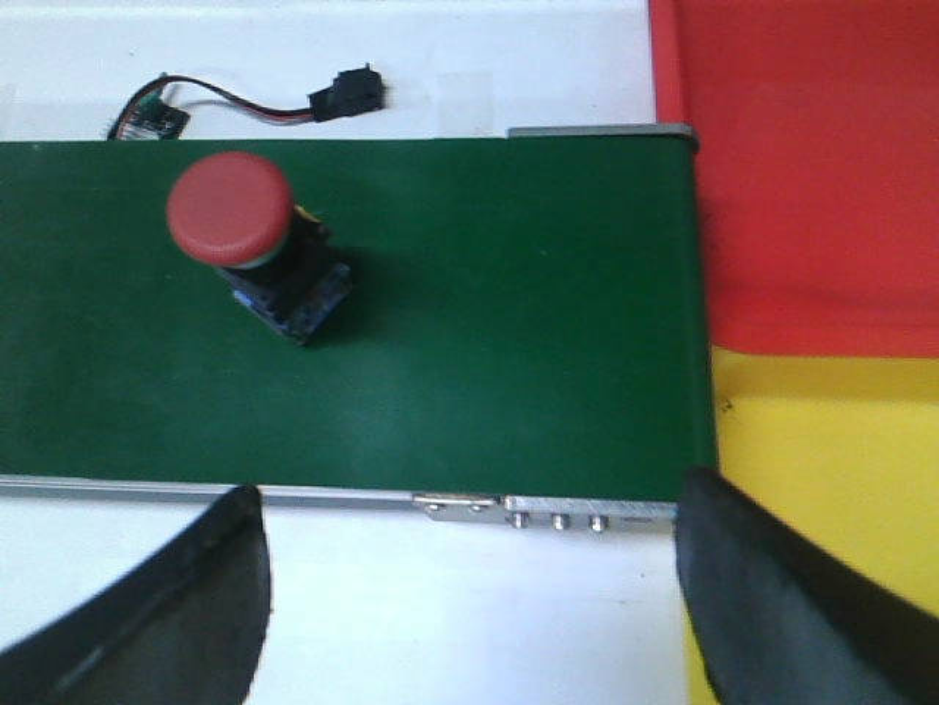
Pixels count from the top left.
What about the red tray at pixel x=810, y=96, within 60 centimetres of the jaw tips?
Yep.
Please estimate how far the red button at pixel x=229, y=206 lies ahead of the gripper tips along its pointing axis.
Around 5 inches.
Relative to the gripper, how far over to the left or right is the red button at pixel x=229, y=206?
3 inches left.
